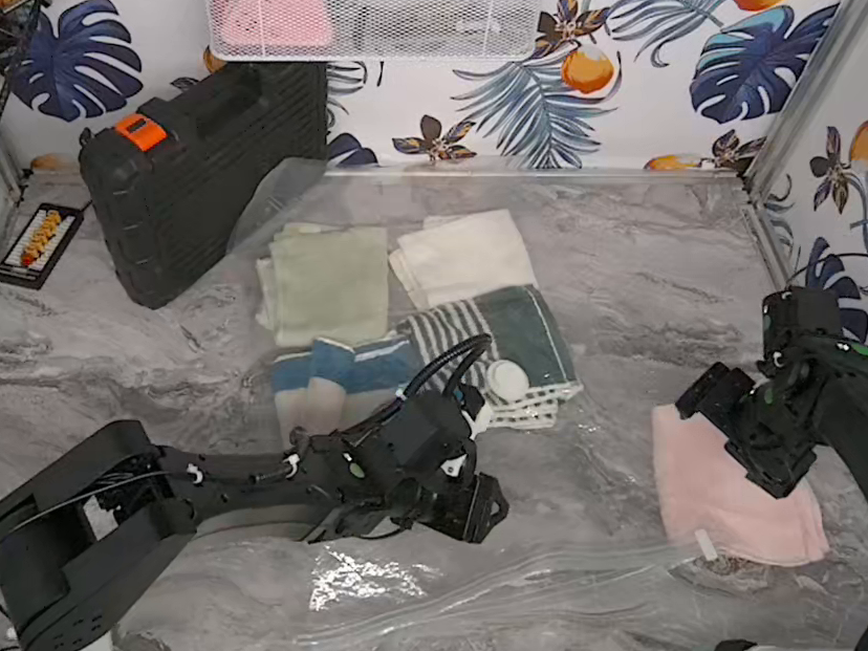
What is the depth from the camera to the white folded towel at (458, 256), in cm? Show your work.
Edges: (392, 268), (524, 243)
True size ≈ 19.2 cm
Size in the image = √((524 - 392)² + (268 - 243)²) = 134 px
Focal length ≈ 780 px
Depth = focal length · true size / size in the image = 780 · 19.2 / 134 = 111.8 cm
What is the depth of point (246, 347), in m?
1.04
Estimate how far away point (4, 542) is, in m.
0.48
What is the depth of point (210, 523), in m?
0.50
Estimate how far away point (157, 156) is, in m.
0.89
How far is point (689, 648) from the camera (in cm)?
81.0
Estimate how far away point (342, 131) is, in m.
1.22
